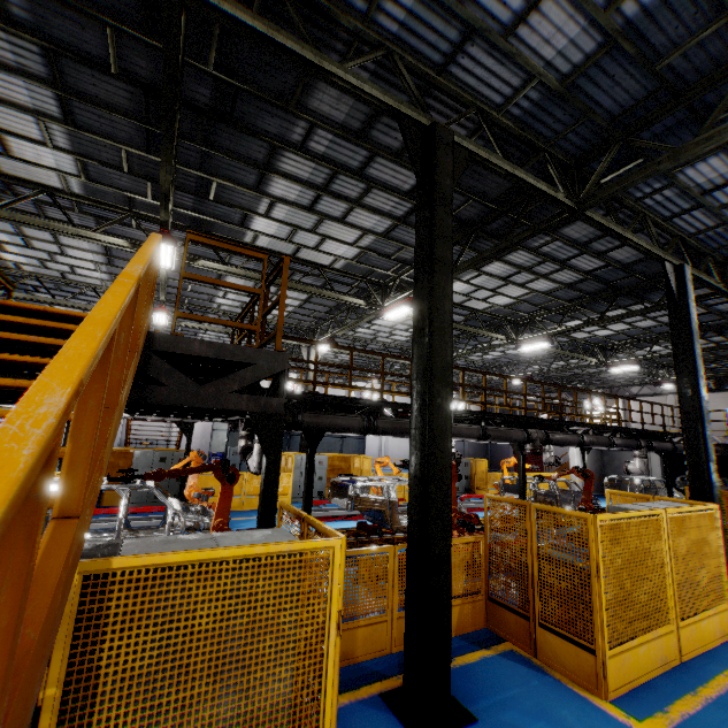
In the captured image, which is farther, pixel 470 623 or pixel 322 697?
pixel 470 623

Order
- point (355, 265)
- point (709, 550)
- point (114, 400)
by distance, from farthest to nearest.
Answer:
point (355, 265), point (709, 550), point (114, 400)

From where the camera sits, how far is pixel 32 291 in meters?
17.4

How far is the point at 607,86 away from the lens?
6261mm

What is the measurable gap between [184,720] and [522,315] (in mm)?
17851

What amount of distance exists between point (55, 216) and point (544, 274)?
15.9 m

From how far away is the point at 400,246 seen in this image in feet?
38.6

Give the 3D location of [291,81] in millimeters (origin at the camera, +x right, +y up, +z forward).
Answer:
(-1266, 4936, 6443)

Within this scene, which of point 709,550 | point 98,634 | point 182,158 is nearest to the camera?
point 98,634

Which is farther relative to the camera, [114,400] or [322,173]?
[322,173]

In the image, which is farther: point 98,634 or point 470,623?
point 470,623

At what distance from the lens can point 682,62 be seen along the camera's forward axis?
582 cm

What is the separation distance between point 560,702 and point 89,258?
695 inches

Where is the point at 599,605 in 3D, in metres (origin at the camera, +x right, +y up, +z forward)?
(3.18, -3.26, 4.96)

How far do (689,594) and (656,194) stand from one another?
27.7 ft

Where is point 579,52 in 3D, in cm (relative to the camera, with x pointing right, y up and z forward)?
(334, 484, 574)

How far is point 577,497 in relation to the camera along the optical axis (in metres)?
16.4

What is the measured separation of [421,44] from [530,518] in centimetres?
771

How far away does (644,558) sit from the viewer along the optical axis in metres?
5.64

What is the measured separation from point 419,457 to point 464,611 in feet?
11.3

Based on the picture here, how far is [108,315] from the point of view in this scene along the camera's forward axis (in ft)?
5.36

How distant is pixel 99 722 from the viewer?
2433mm

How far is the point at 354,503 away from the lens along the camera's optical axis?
10.5 m
